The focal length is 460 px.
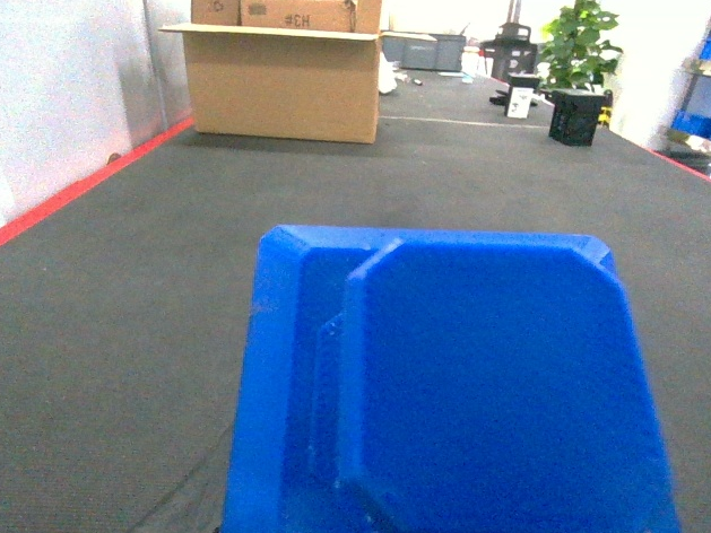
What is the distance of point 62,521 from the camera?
0.297 meters

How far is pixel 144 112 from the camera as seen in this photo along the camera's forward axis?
3.606 feet

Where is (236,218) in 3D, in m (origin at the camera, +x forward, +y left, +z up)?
(0.730, 0.187, 0.076)

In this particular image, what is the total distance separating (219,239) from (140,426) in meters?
0.340

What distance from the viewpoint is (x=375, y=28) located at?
1.017m

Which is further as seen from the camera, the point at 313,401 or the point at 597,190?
the point at 597,190

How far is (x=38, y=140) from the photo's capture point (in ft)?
2.478

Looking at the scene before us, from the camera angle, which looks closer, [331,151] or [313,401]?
[313,401]

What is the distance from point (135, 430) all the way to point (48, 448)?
6.0 cm

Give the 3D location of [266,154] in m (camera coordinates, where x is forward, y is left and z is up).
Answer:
(1.052, 0.203, 0.256)

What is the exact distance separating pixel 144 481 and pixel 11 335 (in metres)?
0.246

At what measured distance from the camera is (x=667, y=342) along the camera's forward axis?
48.3cm

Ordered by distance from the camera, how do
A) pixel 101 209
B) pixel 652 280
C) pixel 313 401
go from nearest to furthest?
pixel 313 401
pixel 652 280
pixel 101 209

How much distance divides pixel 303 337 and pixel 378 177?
2.917 ft

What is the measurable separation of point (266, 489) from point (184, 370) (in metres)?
0.393

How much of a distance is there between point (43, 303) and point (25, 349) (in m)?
0.085

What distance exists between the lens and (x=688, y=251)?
699 millimetres

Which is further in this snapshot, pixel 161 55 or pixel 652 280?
pixel 161 55

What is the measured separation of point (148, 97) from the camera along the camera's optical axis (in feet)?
3.692

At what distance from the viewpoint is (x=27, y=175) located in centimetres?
73.5

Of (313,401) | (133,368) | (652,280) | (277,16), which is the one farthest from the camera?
(277,16)

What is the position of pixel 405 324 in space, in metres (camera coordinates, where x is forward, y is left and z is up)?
(0.063, -0.007, -0.008)

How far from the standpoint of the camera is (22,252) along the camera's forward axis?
607mm
